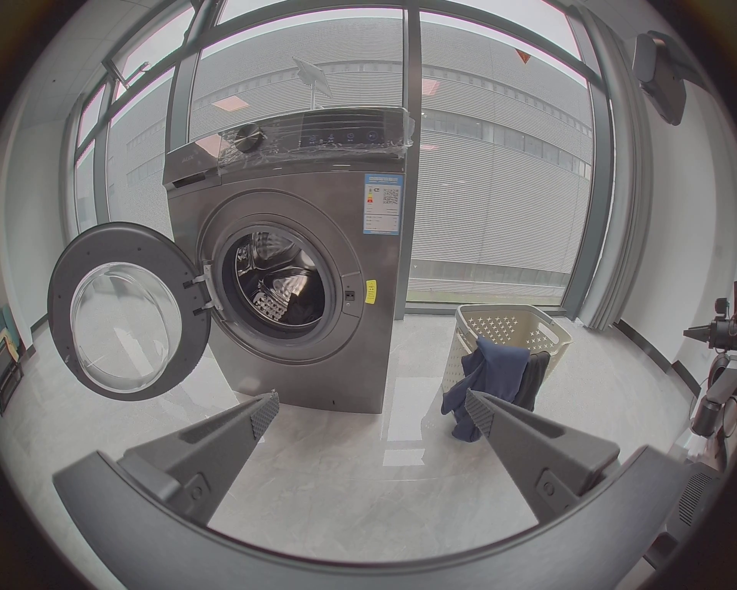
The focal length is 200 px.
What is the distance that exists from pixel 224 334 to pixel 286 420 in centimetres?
35.9

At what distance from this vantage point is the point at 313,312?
62.0 cm

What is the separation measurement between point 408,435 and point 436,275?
3.083ft

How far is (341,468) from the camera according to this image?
462 mm

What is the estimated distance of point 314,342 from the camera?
1.628 feet

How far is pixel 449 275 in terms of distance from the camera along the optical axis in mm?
1230

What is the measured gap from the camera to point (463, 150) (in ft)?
2.923

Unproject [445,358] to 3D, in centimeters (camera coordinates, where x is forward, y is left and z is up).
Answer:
(89.4, -36.9, -30.5)

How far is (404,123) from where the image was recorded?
0.903 ft

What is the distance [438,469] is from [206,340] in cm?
76.5

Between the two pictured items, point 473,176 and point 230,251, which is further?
point 473,176

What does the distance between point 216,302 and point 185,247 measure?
171 millimetres

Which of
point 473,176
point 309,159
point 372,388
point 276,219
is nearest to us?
point 309,159

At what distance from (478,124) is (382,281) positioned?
1.173 metres

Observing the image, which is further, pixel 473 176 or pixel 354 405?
pixel 473 176

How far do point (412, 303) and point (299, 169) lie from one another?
1.086m

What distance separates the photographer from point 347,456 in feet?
1.631

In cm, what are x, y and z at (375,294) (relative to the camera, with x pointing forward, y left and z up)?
(42.0, -1.6, 0.1)

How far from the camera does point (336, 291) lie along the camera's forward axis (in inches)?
17.14

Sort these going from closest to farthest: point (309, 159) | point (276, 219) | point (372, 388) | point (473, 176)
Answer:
1. point (309, 159)
2. point (276, 219)
3. point (372, 388)
4. point (473, 176)

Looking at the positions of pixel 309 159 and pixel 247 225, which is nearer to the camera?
pixel 309 159

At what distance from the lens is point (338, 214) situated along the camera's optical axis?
354mm

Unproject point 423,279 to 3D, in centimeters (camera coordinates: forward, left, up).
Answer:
(124.9, -35.6, 9.6)
